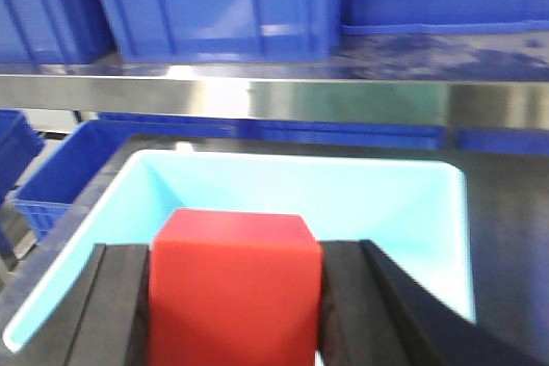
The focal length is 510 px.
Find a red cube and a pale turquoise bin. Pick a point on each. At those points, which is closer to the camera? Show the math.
Red cube: at (233, 311), depth ≈ 10.3 cm
Pale turquoise bin: at (418, 206), depth ≈ 47.3 cm
Comparison: 10.3 < 47.3
Answer: red cube
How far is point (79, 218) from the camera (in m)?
0.63
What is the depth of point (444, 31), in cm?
68.7
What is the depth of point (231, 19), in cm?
68.2
